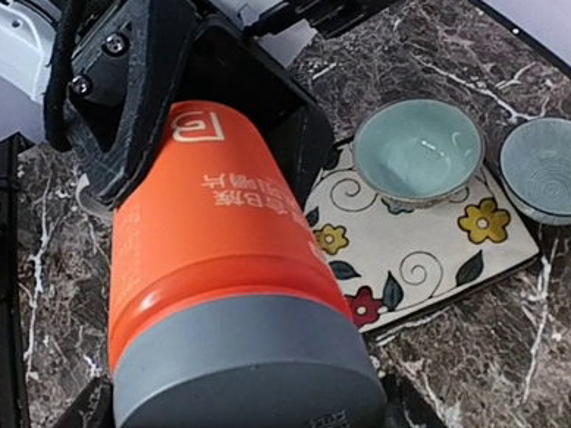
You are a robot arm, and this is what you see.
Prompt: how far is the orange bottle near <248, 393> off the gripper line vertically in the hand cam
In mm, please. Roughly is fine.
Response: 20 up

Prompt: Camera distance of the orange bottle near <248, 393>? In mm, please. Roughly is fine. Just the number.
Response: 74

